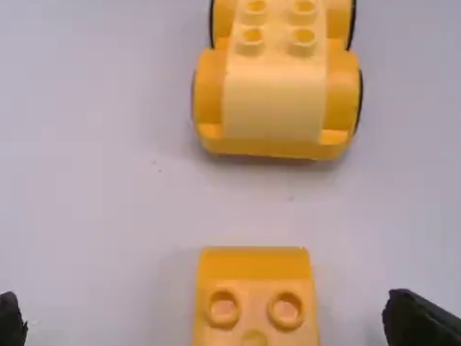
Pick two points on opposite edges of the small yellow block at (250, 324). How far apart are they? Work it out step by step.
Physical size: about 3.2 cm
Endpoints: (193, 324), (316, 324)
Apparent size = 316 - 193 = 123 px
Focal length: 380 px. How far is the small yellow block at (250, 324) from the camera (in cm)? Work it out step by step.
Distance = focal length * physical size / apparent size = 380 * 3.2 / 123 = 9.9 cm
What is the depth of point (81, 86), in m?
0.185
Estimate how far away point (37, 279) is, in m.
0.132
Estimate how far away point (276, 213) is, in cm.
13.6
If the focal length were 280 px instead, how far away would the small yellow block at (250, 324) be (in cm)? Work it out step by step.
Distance = focal length * physical size / apparent size = 280 * 3.2 / 123 = 7.3 cm
